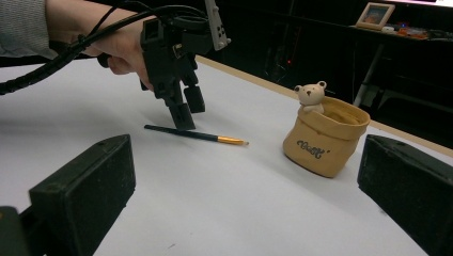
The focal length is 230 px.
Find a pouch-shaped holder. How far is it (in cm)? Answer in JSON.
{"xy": [322, 140], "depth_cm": 26.2}
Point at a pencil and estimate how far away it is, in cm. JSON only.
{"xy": [192, 134], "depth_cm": 32.6}
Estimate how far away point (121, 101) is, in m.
0.396
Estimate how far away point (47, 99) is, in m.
0.374
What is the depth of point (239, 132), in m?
0.351
